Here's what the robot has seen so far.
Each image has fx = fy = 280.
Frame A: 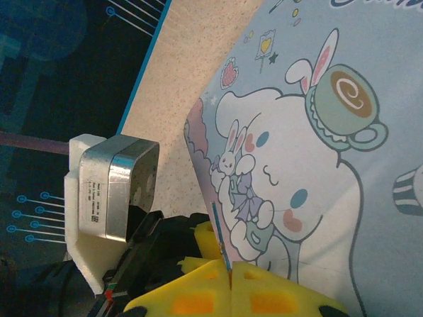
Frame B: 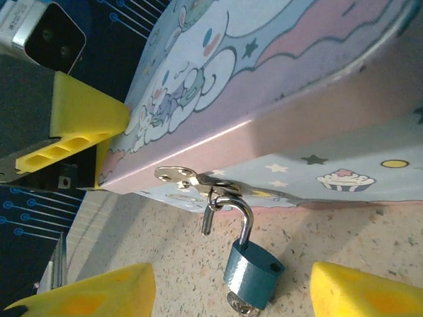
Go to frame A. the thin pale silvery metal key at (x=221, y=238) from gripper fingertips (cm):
4
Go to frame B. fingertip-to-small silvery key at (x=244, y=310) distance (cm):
5
